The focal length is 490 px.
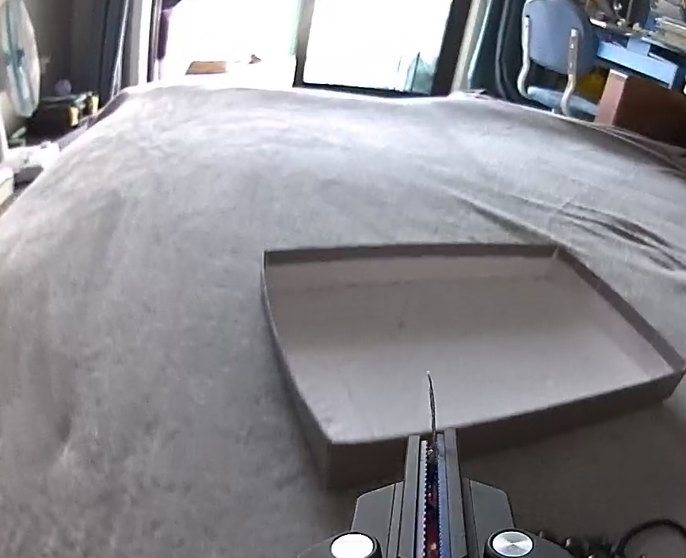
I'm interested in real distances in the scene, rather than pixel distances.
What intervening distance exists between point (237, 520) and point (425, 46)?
2.730 meters

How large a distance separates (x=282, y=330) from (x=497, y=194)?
16.75 inches

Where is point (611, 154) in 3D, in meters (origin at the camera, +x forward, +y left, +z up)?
(1.010, -0.623, 0.315)

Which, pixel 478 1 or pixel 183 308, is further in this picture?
pixel 478 1

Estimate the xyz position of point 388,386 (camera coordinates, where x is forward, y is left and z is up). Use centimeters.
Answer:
(30.7, -2.9, -6.9)

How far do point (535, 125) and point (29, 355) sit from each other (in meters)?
1.075

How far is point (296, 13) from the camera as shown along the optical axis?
7.920ft

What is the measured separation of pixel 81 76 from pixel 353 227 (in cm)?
224.4

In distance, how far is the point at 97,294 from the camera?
1.159 ft

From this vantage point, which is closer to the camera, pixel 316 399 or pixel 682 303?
pixel 316 399

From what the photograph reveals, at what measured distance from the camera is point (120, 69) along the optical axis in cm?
212.7

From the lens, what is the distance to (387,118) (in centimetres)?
91.5

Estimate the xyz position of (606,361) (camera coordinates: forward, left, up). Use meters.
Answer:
(0.356, -0.216, -0.065)

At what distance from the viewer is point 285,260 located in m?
0.379

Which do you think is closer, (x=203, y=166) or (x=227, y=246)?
(x=227, y=246)

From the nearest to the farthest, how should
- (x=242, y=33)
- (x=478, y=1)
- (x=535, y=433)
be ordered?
(x=535, y=433), (x=478, y=1), (x=242, y=33)

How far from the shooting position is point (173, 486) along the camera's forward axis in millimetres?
225

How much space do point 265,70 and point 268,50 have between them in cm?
25.5

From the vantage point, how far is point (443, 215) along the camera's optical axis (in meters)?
0.561

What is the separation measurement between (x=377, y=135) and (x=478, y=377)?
0.574 metres

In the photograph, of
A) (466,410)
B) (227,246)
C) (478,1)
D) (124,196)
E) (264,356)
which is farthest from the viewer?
(478,1)

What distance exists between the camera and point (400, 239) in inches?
19.42

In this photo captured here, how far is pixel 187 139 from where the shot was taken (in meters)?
0.684
